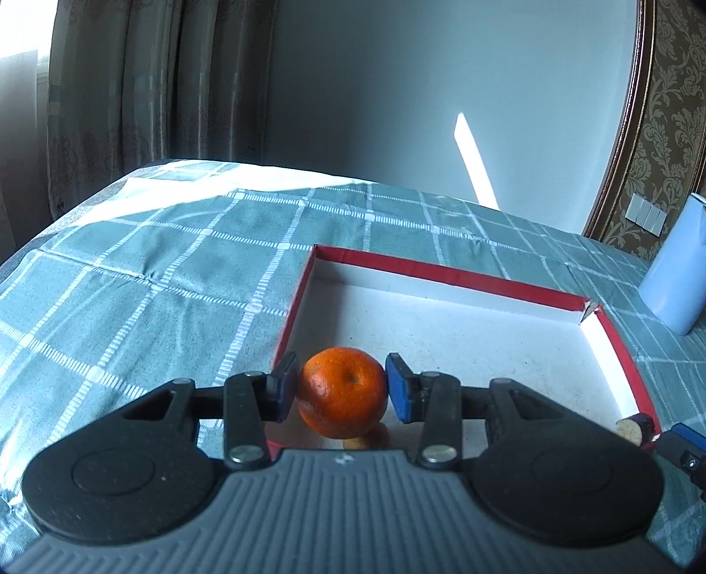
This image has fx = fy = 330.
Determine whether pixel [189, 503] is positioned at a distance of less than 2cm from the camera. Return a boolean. false
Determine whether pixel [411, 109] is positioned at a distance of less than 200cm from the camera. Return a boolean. true
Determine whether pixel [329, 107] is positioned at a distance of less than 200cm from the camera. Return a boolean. true
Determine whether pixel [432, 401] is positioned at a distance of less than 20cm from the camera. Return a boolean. true
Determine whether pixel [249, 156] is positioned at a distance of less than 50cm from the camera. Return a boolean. false
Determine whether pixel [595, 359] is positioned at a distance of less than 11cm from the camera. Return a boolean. false
